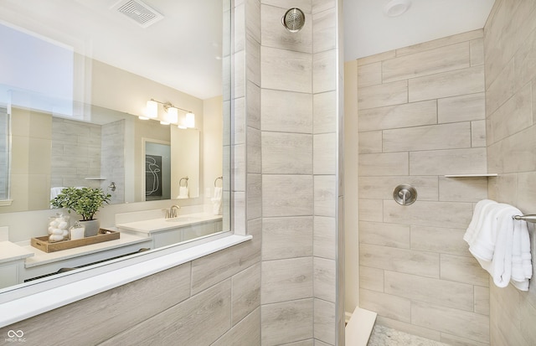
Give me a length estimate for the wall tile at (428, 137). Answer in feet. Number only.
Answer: 2.0
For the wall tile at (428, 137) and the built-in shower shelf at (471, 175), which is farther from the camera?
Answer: wall tile
